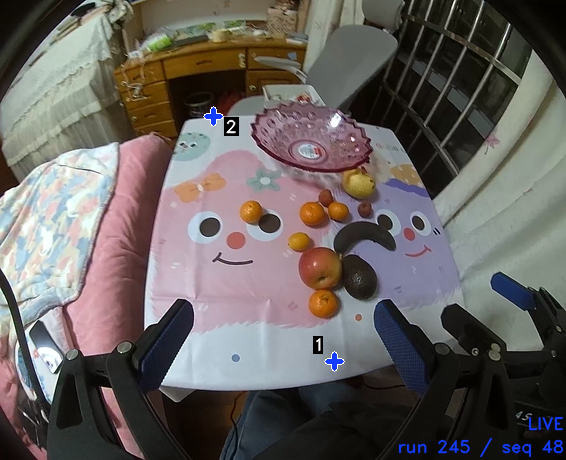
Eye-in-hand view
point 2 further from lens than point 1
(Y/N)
Y

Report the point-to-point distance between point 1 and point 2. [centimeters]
Point 2 lies at a distance from point 1 of about 168.4 cm.

